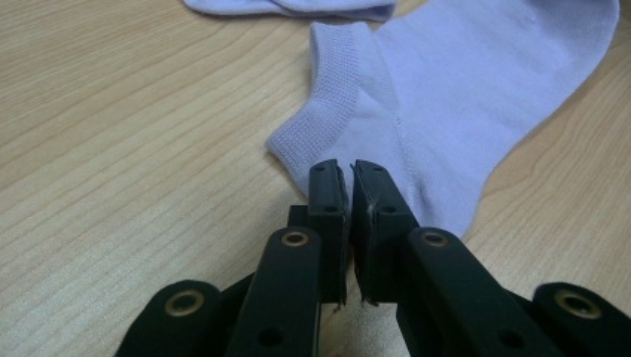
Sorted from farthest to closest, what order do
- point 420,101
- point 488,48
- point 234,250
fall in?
point 488,48, point 420,101, point 234,250

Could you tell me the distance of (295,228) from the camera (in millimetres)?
73

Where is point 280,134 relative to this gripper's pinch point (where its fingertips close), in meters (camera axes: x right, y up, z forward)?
(-0.022, 0.023, 0.001)

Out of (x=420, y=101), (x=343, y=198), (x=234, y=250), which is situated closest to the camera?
(x=343, y=198)

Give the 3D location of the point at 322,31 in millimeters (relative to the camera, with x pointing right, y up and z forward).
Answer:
(2, 55, 121)

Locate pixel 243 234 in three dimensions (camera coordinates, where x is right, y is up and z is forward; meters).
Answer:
(-0.024, -0.018, 0.107)

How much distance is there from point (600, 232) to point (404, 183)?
0.272 ft

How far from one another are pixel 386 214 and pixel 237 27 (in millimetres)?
122

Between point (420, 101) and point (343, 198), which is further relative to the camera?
point (420, 101)

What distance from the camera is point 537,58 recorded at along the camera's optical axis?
6.17 inches

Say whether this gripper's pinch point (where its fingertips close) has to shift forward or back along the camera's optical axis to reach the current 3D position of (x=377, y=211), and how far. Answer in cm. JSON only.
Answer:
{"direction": "back", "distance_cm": 3.9}

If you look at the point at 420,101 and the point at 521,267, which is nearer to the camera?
the point at 521,267

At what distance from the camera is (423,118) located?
0.423 feet

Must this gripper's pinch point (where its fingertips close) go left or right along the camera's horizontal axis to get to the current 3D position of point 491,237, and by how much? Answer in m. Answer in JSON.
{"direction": "right", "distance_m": 0.053}

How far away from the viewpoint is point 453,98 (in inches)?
5.47

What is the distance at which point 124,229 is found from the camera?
103 millimetres

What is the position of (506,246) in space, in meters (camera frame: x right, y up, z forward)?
(0.068, -0.024, 0.114)

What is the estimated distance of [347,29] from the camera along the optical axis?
0.401ft

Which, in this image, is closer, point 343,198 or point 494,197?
point 343,198

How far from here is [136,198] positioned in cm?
10.8

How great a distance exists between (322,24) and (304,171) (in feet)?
0.195

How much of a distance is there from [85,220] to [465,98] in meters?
0.152

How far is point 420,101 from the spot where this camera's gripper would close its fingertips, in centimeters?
5.8

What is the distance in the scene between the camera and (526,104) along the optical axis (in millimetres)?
142

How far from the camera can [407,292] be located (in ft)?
0.236

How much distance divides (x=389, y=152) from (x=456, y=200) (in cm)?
2.8

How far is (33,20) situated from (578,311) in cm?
20.9
